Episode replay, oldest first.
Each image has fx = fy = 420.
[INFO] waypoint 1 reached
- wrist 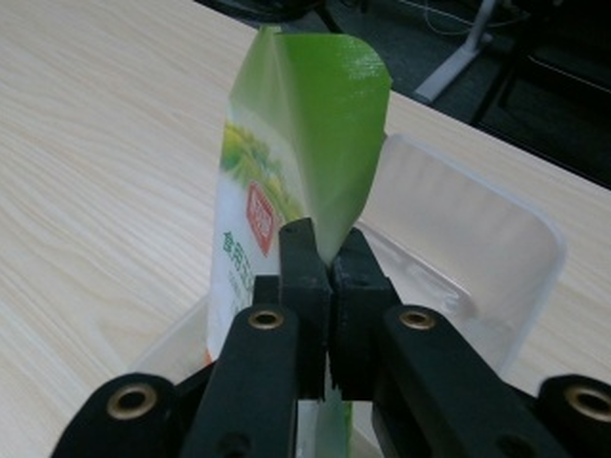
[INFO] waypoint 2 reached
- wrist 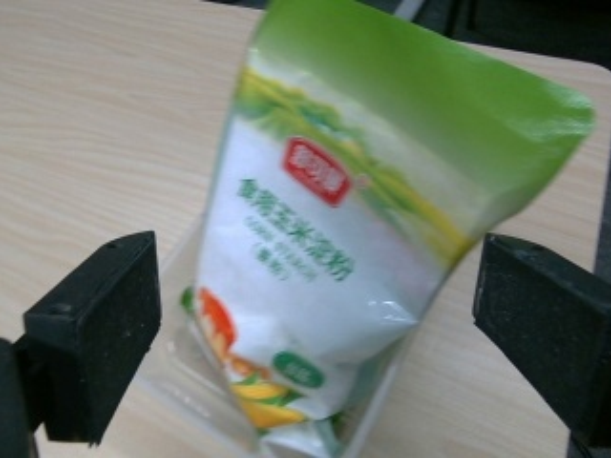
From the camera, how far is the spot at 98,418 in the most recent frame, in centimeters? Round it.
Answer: Around 7cm
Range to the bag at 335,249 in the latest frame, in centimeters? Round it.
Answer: Around 18cm
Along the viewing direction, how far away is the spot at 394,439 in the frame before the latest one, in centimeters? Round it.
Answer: Around 7cm
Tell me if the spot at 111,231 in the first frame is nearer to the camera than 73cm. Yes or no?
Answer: Yes
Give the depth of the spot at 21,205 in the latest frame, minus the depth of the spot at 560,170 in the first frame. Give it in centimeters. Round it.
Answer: -5cm
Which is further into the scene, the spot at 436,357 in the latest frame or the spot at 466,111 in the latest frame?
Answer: The spot at 436,357 in the latest frame
